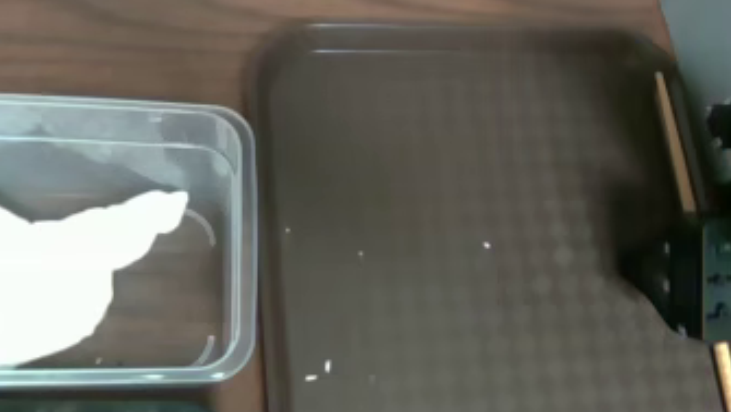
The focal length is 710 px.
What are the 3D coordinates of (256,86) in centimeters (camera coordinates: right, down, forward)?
(-7.0, -7.5, 45.6)

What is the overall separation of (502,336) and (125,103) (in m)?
0.25

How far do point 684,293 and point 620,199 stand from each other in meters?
0.11

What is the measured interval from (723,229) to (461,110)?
0.18 meters

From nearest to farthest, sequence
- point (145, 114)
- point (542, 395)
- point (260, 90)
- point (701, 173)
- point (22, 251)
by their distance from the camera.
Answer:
point (145, 114)
point (22, 251)
point (542, 395)
point (260, 90)
point (701, 173)

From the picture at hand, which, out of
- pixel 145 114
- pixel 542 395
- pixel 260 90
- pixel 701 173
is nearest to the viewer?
pixel 145 114

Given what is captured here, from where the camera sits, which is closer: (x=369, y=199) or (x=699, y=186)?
(x=369, y=199)

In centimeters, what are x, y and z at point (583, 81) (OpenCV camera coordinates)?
(15.0, -8.5, 51.0)

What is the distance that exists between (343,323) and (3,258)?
0.19 metres

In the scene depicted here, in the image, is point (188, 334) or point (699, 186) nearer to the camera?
point (188, 334)

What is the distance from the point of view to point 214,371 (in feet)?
1.01

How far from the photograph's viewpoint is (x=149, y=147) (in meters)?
0.36

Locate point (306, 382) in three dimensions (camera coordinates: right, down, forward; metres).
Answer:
(-0.034, 0.101, 0.395)

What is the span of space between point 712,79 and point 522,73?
12.8cm

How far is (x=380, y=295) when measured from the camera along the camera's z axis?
424mm

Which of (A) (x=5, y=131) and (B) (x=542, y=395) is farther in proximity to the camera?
(B) (x=542, y=395)

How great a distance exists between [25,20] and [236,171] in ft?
0.70

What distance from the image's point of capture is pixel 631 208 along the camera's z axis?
0.48 metres

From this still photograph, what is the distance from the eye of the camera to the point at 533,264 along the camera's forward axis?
45.0 centimetres

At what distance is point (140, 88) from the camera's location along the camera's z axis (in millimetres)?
445

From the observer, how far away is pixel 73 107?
1.088ft

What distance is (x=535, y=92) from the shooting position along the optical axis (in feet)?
1.64

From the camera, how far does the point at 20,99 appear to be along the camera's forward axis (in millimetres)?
328
